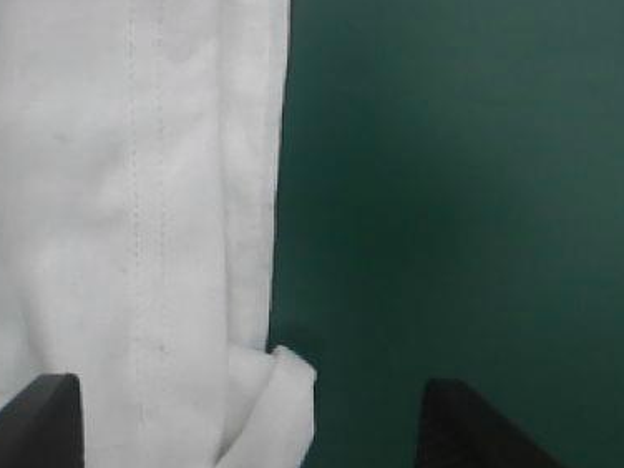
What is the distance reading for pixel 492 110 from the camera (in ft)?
0.63

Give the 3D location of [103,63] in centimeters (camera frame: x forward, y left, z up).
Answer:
(18.2, 4.7, 3.9)

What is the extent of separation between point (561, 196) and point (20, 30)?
0.425ft

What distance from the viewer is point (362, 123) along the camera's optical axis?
7.65 inches

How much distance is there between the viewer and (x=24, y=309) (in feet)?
0.64

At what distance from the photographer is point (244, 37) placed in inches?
7.39

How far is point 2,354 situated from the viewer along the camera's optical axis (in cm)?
20.1

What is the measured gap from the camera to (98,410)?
198 millimetres

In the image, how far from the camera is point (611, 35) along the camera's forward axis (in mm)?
188

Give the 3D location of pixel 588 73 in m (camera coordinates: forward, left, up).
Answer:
(0.190, -0.061, 0.036)

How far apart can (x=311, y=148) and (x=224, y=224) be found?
0.090 feet

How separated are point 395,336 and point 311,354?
21 mm

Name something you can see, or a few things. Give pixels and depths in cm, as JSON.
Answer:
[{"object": "stitched hem", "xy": [151, 193], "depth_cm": 18.9}]

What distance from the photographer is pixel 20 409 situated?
0.337 ft

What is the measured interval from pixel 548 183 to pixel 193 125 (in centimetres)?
8.3
